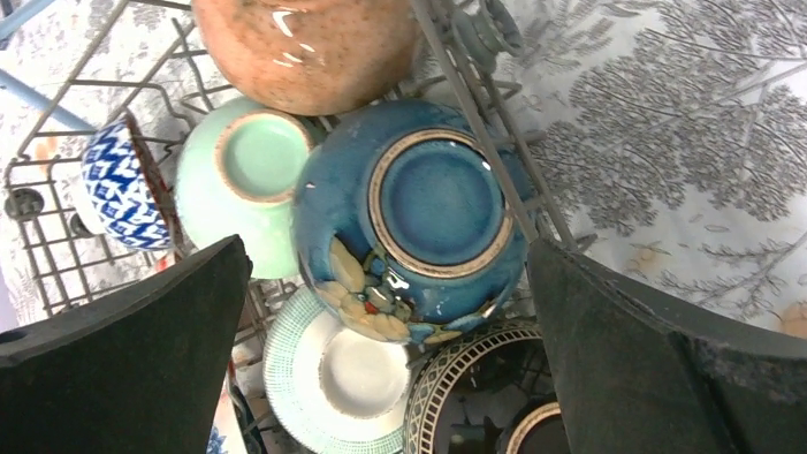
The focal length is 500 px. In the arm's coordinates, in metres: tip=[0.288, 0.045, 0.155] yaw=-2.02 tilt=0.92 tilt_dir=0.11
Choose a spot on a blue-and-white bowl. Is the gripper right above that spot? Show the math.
Blue-and-white bowl: pixel (128, 194)
Spot straight below the gripper: (465, 214)
Offset right in the image ≈ -0.250 m
Offset up in the image ≈ -0.014 m (measured parallel to the ground, though from here the point appears above the landing spot)
Image right, in the arm's axes = (cos(yaw), sin(yaw)) = (cos(-2.02), sin(-2.02)) = (-0.434, -0.901)
Image up, in the arm's axes = (-sin(yaw), cos(yaw)) = (0.901, -0.434)
Move = offset right × image right + offset up × image up = -0.250 × (-0.434, -0.901) + (-0.014) × (0.901, -0.434) = (0.096, 0.231) m
New position = tip + move = (0.288, 0.045) + (0.096, 0.231) = (0.384, 0.276) m
Distance to move = √(0.096² + 0.231²) = 0.250 m
Lined up (within 0.02 m)? 0.250 ≥ 0.02, so no
